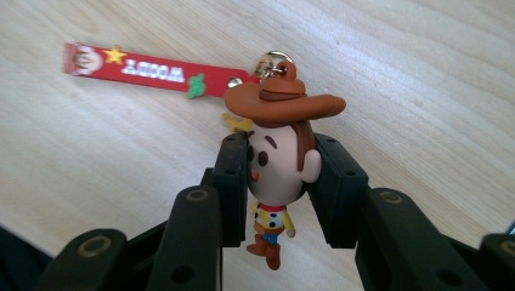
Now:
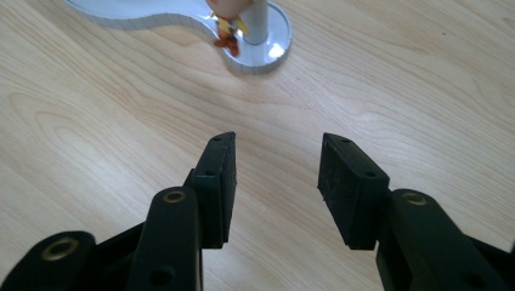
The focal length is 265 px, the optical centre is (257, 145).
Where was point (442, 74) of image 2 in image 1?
out of view
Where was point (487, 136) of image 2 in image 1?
out of view
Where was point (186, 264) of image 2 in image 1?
on the gripper
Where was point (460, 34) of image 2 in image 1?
out of view
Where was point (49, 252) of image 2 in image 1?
on the gripper
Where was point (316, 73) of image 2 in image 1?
out of view
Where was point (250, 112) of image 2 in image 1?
out of view
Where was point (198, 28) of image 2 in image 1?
out of view
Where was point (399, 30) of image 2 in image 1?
out of view
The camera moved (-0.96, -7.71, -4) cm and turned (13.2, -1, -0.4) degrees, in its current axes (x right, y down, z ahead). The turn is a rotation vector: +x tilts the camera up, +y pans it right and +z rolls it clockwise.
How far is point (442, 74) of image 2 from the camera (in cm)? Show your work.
Same point in image 1: out of view, so can't triangulate
Estimated depth ~ 21.7 cm
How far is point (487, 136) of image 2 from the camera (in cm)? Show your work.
Same point in image 1: out of view, so can't triangulate
Estimated depth ~ 20.9 cm
